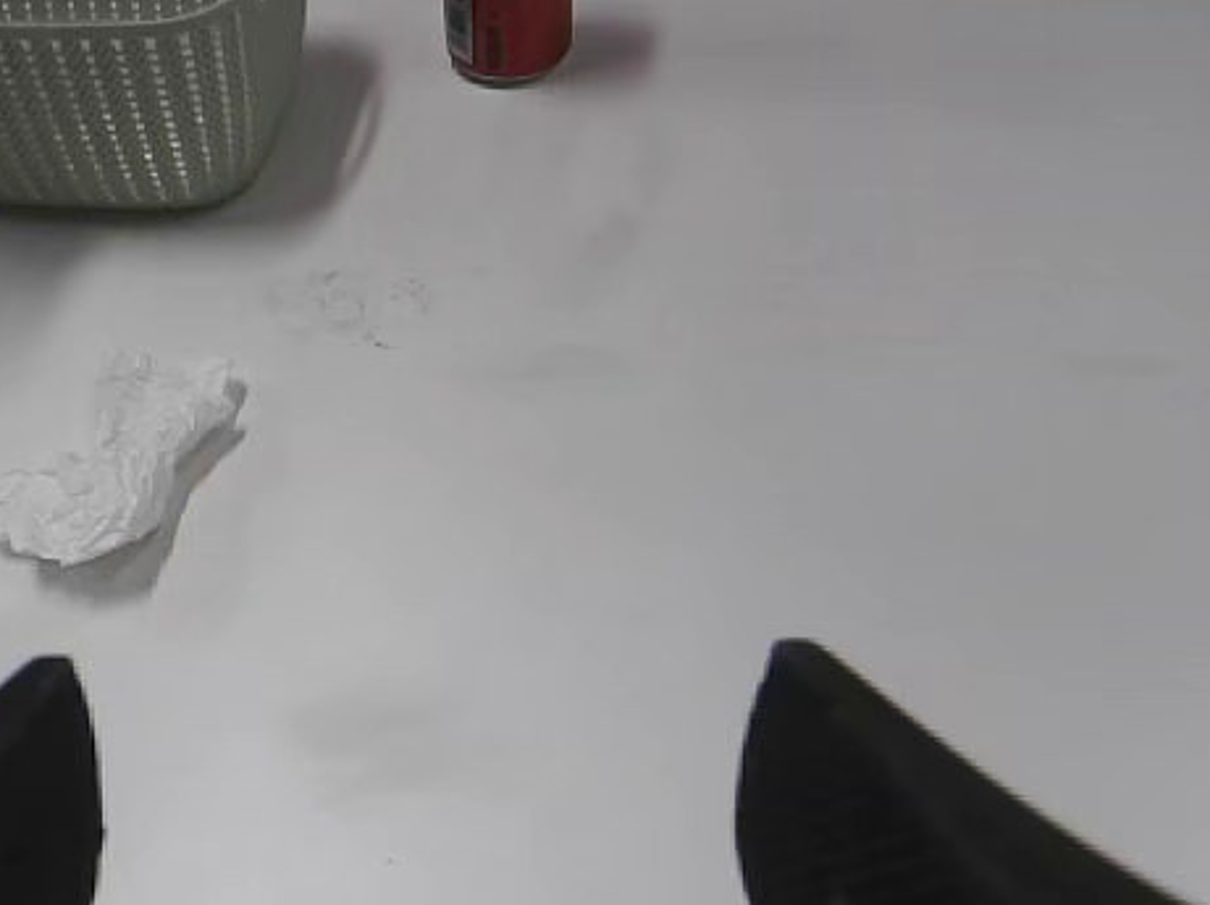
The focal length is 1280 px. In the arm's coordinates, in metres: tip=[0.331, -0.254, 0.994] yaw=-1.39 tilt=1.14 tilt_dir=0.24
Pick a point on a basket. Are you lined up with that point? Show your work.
Basket: pixel (40, 40)
Spot straight below the gripper: below the image
Offset right in the image ≈ -0.140 m
Offset up in the image ≈ 0.345 m
Image right, in the arm's axes = (cos(yaw), sin(yaw)) = (cos(-1.39), sin(-1.39)) = (0.180, -0.984)
Image up, in the arm's axes = (-sin(yaw), cos(yaw)) = (0.984, 0.180)
Move = offset right * image right + offset up * image up = -0.140 * (0.180, -0.984) + 0.345 * (0.984, 0.180) = (0.314, 0.200) m
New position = tip + move = (0.331, -0.254) + (0.314, 0.200) = (0.645, -0.054) m
Length of the move = sqrt(0.314^2 + 0.200^2) = 0.372 m
Lined up (within 0.02 m)? 0.372 >= 0.02, so no
